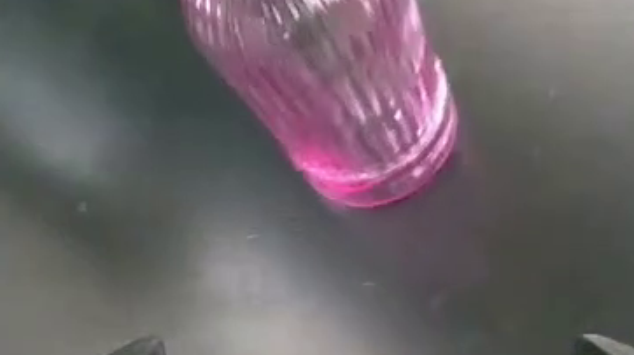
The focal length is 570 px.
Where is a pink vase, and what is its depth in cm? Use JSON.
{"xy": [303, 18], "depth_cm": 14.4}
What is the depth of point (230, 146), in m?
0.257
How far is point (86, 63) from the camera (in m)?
0.309
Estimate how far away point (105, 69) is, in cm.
30.3
